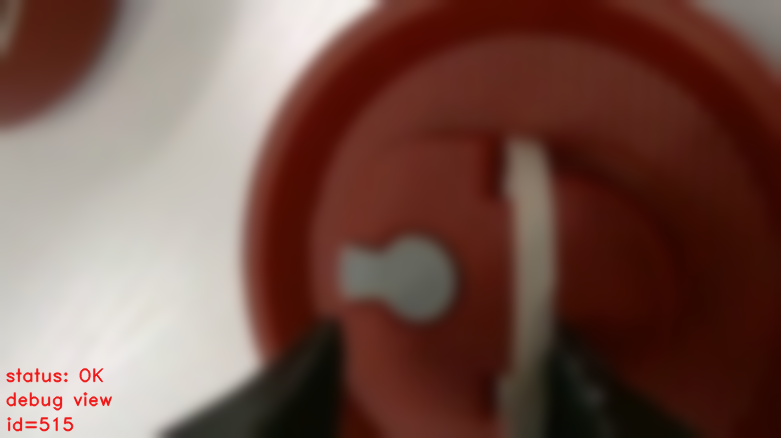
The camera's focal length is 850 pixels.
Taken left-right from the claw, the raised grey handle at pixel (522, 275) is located 1.4 cm to the right.
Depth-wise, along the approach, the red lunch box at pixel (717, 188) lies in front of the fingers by 1.5 cm.
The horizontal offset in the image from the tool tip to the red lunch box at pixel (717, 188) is 4.8 cm to the right.
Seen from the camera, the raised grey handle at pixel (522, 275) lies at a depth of 13.3 cm.
